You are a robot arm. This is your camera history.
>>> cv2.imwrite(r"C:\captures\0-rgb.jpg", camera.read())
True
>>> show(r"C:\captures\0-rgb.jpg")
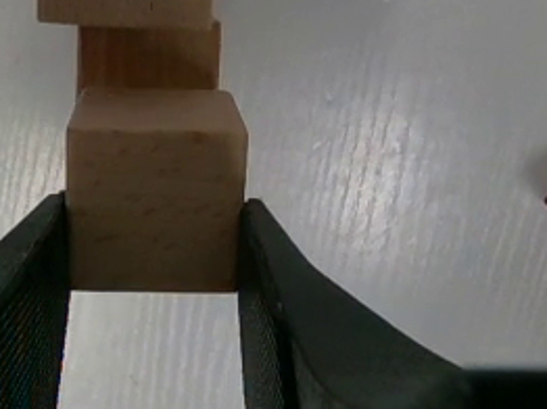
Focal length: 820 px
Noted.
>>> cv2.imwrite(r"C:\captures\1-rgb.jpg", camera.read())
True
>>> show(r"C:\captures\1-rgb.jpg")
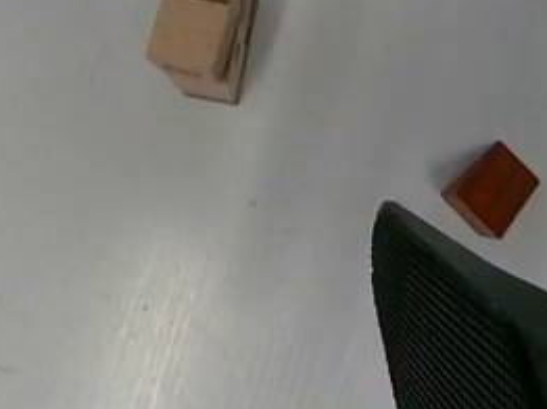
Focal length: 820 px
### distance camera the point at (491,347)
approximately 94 mm

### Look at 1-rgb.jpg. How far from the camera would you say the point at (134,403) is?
approximately 435 mm

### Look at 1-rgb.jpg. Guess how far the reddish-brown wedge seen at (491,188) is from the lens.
approximately 407 mm

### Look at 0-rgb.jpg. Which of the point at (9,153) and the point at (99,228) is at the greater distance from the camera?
the point at (9,153)

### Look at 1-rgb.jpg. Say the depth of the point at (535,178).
approximately 430 mm

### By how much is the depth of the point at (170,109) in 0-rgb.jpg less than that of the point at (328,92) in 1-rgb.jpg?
286 mm

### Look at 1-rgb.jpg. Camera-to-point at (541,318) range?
approximately 96 mm

